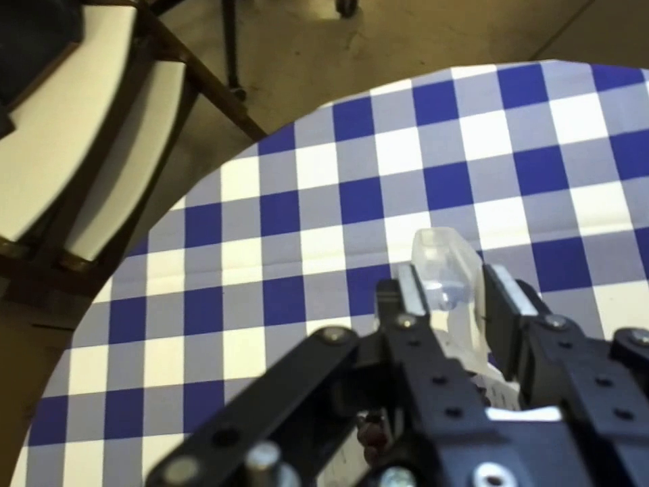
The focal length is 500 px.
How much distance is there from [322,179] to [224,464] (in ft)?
1.367

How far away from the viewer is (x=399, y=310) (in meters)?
0.141

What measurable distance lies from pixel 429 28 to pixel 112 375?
3.986ft

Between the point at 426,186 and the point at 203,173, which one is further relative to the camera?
the point at 203,173

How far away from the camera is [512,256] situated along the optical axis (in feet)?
1.362

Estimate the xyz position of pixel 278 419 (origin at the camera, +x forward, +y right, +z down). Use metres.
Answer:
(0.092, -0.008, 0.032)

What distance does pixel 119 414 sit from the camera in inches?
18.95

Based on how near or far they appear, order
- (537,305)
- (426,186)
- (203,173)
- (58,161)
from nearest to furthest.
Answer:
(537,305) < (426,186) < (58,161) < (203,173)

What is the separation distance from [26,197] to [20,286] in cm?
15.6

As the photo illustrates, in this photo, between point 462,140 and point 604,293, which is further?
point 462,140

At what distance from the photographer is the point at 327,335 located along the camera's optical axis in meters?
0.119

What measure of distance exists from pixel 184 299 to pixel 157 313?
0.031 meters

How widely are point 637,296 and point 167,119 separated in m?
0.875

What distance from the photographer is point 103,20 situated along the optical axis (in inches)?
37.10

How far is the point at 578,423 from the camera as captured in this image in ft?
0.301

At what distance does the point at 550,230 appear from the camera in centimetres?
41.2

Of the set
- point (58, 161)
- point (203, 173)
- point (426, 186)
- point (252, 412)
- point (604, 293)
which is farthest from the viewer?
point (203, 173)

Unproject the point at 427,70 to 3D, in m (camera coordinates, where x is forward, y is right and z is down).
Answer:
(1.311, 0.276, -0.462)

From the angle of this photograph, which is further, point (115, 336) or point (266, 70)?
point (266, 70)

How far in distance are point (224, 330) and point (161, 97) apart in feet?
2.283

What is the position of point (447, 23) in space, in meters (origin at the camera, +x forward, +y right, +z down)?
(1.333, 0.336, -0.600)

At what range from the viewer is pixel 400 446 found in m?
0.092

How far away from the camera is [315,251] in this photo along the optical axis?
468 millimetres
